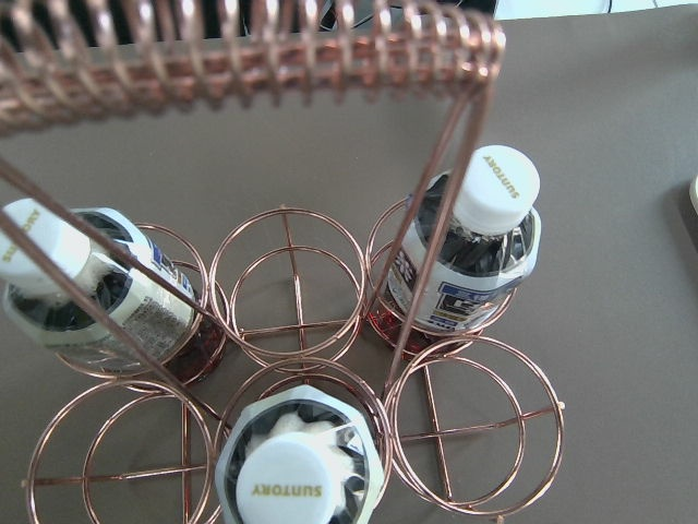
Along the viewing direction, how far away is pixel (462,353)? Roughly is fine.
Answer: about 0.38 m
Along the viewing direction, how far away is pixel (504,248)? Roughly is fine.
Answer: about 0.21 m
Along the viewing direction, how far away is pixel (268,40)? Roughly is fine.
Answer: about 0.07 m
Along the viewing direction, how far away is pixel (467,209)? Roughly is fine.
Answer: about 0.19 m
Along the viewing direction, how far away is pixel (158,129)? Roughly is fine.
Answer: about 0.45 m
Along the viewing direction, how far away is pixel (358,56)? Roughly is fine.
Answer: about 0.07 m
